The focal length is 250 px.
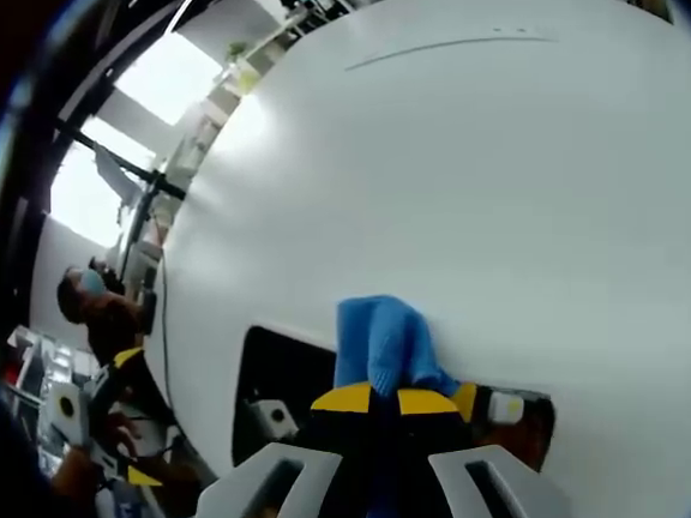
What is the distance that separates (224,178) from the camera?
0.40 m

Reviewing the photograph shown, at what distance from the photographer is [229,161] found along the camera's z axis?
1.381 feet

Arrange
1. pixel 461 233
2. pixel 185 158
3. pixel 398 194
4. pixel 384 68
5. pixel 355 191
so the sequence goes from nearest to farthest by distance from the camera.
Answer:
pixel 461 233, pixel 398 194, pixel 355 191, pixel 384 68, pixel 185 158

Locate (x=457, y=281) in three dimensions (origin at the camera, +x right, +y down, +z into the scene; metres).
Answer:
(0.062, 0.012, 0.130)

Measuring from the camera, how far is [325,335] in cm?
16.6

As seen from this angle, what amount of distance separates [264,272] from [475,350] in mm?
187

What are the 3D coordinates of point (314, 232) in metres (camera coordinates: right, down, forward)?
(-0.025, -0.022, 0.208)

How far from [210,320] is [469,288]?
273 mm

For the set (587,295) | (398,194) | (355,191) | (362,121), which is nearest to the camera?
(587,295)

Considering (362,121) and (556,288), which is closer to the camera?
(556,288)

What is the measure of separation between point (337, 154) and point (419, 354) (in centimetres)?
19.8

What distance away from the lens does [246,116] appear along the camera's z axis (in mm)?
501

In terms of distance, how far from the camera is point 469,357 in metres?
0.11

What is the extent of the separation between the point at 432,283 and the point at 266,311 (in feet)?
0.46

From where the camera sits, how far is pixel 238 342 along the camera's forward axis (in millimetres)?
220

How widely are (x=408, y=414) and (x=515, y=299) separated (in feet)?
0.27

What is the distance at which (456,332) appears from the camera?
121 mm

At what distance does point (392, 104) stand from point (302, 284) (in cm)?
19.3

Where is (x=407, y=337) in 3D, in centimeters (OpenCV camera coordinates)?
(2.7, 3.5, 10.7)

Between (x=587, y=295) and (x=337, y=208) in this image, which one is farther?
(x=337, y=208)

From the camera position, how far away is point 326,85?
0.32m

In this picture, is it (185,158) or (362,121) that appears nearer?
(362,121)

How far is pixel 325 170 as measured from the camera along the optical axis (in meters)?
0.23
